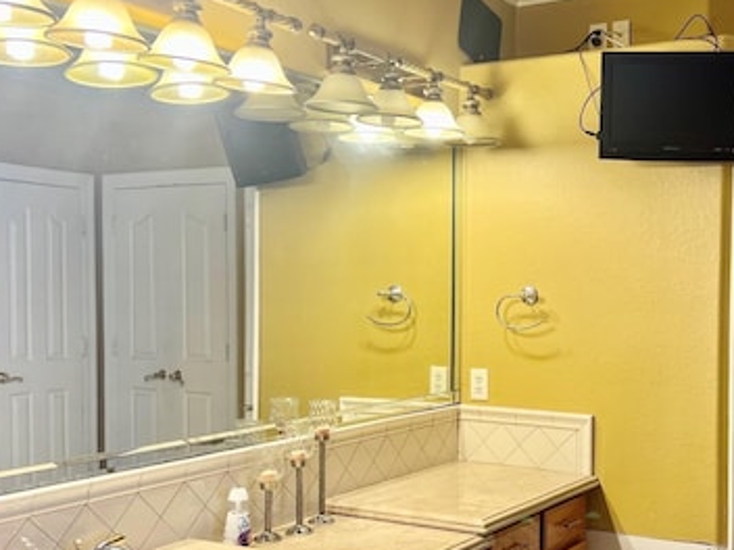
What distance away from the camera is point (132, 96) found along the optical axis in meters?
2.40

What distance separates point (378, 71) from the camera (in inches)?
125

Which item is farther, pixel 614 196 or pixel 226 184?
pixel 614 196

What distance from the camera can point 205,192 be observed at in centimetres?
264

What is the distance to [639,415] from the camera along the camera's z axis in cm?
324

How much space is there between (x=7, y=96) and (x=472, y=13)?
2.03 metres

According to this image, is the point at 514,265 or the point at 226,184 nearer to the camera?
the point at 226,184

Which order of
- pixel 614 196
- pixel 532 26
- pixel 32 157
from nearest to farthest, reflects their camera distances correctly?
pixel 32 157, pixel 614 196, pixel 532 26

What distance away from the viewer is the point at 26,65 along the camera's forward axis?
2140 millimetres

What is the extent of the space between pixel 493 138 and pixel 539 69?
30cm

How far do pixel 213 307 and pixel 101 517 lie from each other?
0.67 meters

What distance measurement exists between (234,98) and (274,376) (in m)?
0.80

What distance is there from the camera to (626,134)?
3.16 m

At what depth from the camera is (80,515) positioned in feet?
7.17

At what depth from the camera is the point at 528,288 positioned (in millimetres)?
3451

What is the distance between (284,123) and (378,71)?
18.1 inches

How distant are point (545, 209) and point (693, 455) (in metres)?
1.01

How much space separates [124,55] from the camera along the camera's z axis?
2.24m

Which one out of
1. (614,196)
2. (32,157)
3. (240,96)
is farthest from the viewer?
(614,196)

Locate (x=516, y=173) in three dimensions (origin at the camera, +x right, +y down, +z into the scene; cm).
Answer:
(55, -37, 350)

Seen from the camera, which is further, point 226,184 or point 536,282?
point 536,282

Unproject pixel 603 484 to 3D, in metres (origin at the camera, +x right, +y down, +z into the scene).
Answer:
(0.84, 0.74, 3.30)

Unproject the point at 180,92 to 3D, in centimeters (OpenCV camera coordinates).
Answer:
(-46, -46, 250)
